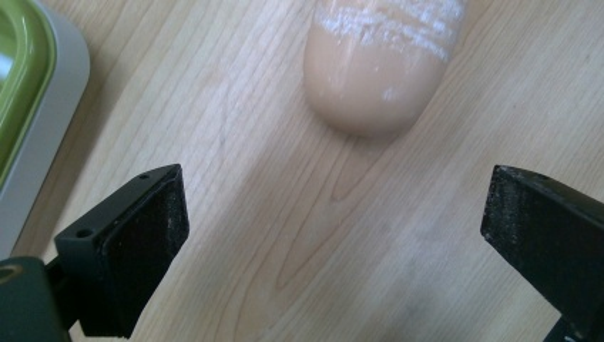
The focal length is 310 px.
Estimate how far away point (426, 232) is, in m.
0.148
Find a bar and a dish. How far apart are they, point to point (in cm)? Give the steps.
Bar: at (385, 64), depth ≈ 11.3 cm
Dish: at (27, 91), depth ≈ 11.2 cm
Gap across the image ≈ 13.1 cm
Depth gap = 11.3 − 11.2 = 0.1 cm
Distance = √(gap across the image² + depth gap²) = √(13.1² + 0.1²) = 13.1 cm
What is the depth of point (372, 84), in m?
0.115
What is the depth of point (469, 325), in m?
0.153
